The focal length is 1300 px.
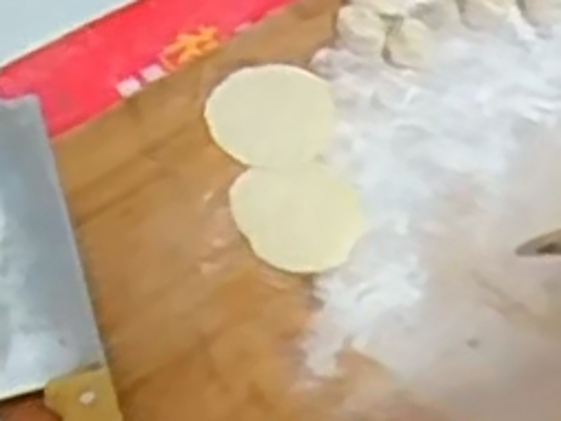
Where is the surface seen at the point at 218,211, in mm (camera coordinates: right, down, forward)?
(-33, 1, 689)

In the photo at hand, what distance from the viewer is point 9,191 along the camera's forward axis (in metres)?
0.689

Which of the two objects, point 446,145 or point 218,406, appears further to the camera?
point 446,145

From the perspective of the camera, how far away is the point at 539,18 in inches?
29.54

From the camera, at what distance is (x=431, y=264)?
0.675 meters

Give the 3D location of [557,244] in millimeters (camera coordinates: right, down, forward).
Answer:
(142, 17, 667)

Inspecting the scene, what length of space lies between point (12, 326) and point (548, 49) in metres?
0.339

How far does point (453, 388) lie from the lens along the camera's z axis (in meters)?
0.640

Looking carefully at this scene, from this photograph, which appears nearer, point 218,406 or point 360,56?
point 218,406

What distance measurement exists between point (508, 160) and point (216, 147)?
6.28 inches

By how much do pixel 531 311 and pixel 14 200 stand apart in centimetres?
27.5

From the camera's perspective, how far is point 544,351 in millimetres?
650

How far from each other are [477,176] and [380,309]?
0.329ft

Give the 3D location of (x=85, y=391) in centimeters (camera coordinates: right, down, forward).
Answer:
(-9.3, 8.6, 62.3)

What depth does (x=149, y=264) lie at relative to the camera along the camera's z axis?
67.0 centimetres

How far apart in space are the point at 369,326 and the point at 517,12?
0.220 metres

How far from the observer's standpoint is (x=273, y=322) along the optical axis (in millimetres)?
654

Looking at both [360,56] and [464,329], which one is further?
[360,56]

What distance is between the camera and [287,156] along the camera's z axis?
2.320 feet

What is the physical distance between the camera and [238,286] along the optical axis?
2.185 feet

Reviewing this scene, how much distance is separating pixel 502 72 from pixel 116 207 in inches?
9.14
